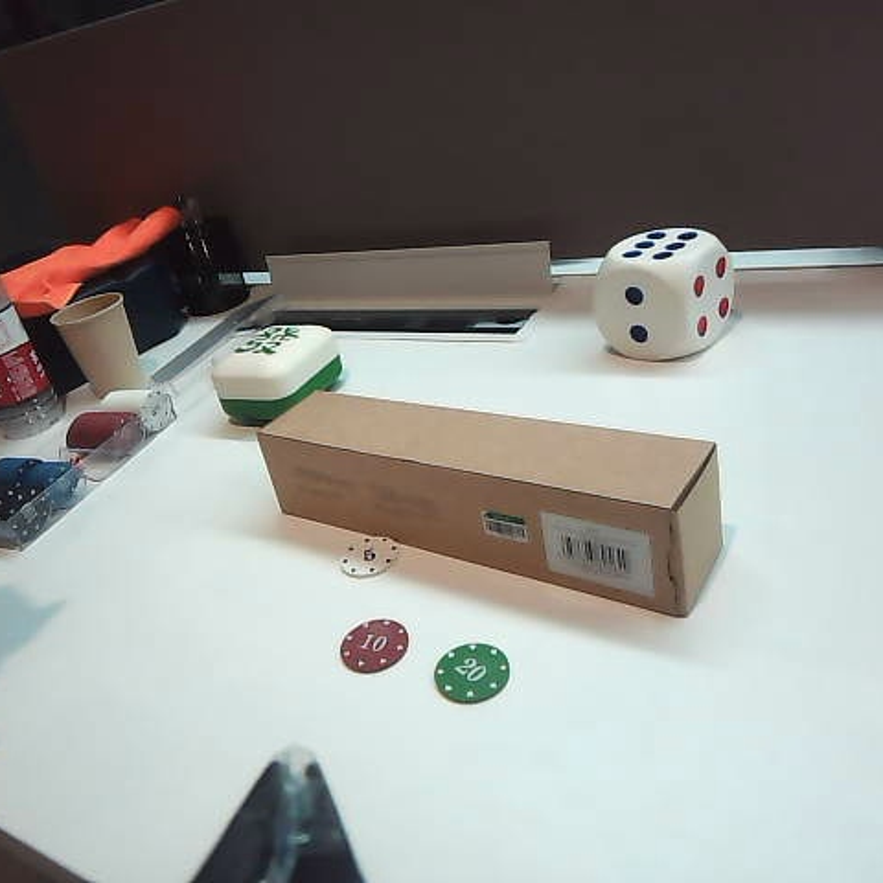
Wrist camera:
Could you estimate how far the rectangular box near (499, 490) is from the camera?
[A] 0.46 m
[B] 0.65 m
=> A
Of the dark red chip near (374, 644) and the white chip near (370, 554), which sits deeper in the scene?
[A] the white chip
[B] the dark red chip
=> A
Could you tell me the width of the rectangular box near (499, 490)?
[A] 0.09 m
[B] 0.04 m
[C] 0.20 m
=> A
